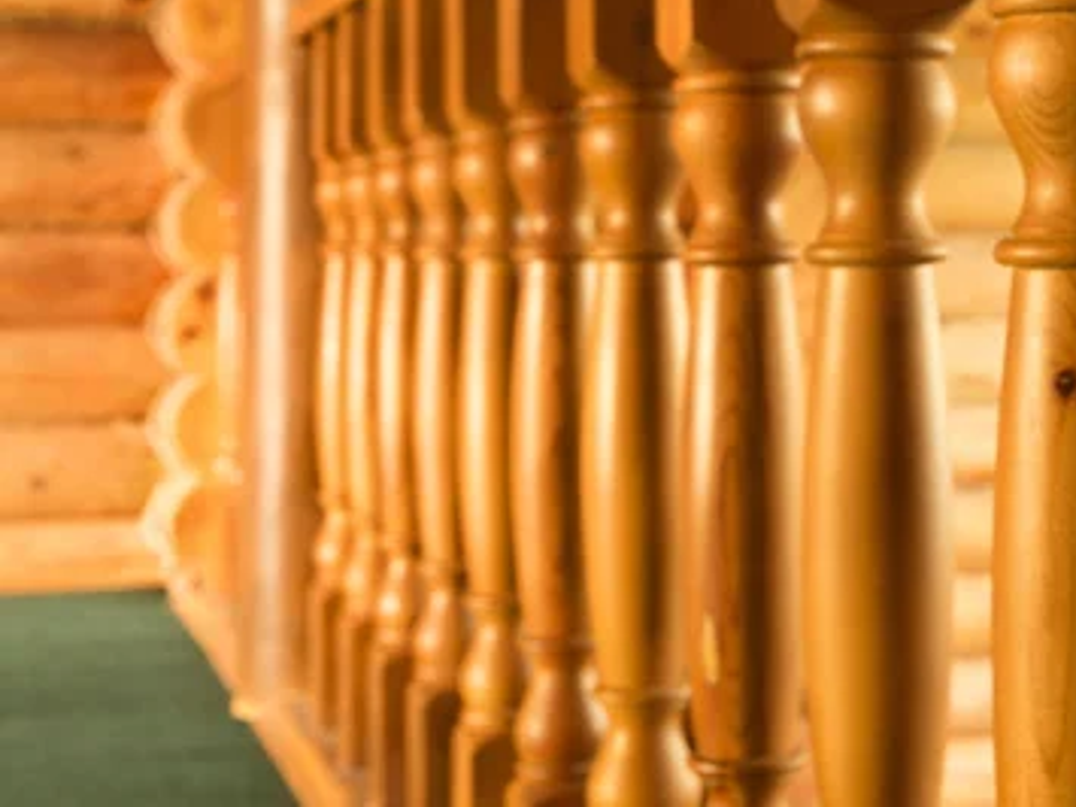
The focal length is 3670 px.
What's the distance from my viewpoint to the wooden baluster at (359, 389)? Roughly is fine. Say it as you would aloud.
three hundred seventy-three centimetres
From where this photo was taken, how far away is the spot at (271, 250)? Roughly is fine. Say it as you would aloud.
four hundred twelve centimetres
Let me know the depth of the spot at (647, 323). Roughly is fine. Say it as you would aloud.
two hundred eighty-six centimetres
How far off is the spot at (613, 329) from whoever took this picture? Roughly is fine. Say it as you would aloud.
two hundred eighty-six centimetres
